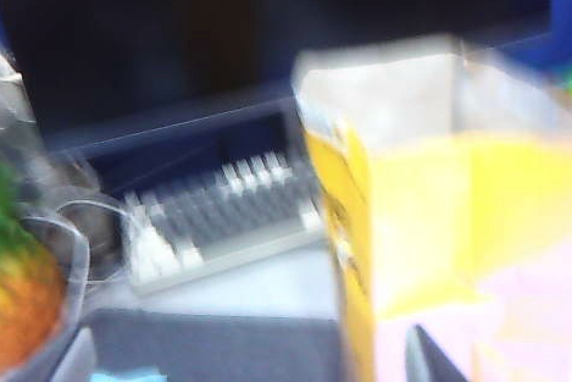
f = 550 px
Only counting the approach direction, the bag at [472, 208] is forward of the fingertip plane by 12.7 cm.
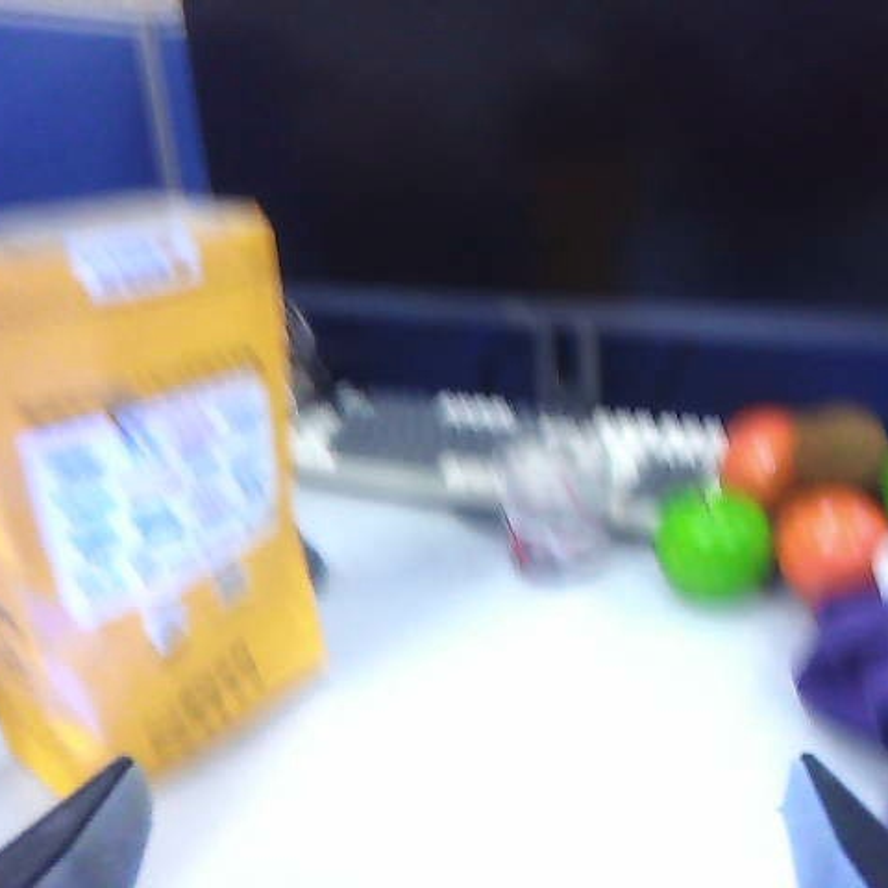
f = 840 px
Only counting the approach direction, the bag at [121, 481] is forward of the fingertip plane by 24.6 cm.
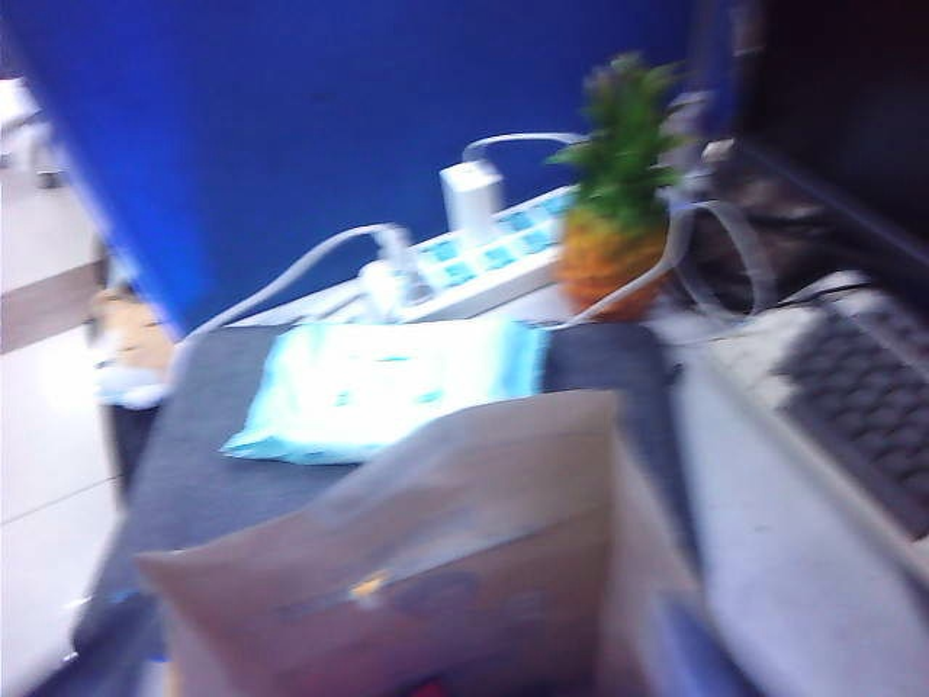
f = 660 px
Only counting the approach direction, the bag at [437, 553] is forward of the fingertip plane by 10.1 cm.
